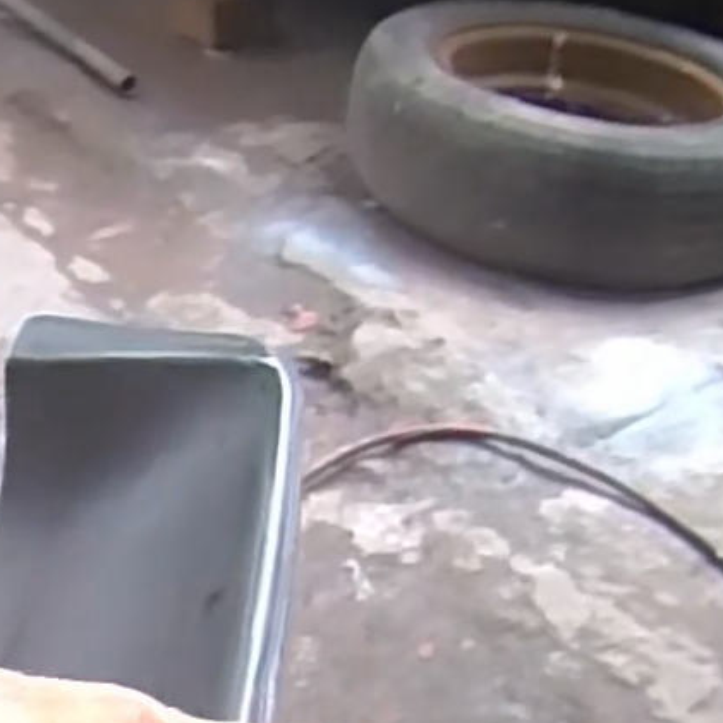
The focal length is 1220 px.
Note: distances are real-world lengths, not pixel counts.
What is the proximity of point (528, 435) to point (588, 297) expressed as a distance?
321mm

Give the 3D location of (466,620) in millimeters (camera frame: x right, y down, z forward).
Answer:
(86, 212, 987)

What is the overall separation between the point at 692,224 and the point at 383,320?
0.394 meters

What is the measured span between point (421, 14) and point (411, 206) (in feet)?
1.083

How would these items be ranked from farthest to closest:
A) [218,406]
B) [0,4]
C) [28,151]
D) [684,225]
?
[0,4], [28,151], [684,225], [218,406]

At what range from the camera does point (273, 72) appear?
79.13 inches

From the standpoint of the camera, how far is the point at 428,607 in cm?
99.8

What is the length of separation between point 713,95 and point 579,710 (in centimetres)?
94.7

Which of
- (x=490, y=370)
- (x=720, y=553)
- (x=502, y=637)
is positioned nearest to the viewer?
(x=502, y=637)

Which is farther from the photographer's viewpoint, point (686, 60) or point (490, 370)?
point (686, 60)

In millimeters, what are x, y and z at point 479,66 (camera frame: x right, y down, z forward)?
(166, -414, 1745)

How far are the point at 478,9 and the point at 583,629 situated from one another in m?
1.047

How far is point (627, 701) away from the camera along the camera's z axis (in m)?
0.936

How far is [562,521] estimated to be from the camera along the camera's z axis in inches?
43.43

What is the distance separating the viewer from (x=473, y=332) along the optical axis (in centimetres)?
131.1

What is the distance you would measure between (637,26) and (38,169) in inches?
34.07

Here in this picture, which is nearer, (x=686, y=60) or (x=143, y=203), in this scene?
(x=143, y=203)

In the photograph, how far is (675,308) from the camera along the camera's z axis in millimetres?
1449

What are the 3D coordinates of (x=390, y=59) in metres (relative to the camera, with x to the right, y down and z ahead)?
(0.036, -0.376, 1.547)

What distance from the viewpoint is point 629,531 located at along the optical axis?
109.8cm

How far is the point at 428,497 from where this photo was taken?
1.107 m

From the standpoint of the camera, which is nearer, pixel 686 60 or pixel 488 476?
pixel 488 476

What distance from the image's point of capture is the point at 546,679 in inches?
37.44
